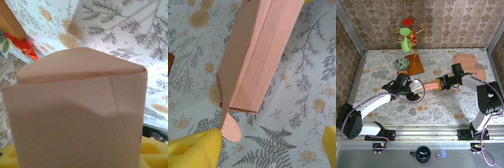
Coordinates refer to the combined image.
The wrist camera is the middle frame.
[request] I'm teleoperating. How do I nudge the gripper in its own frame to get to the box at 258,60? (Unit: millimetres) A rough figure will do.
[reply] 12 mm to the left, then 39 mm up, then 46 mm forward
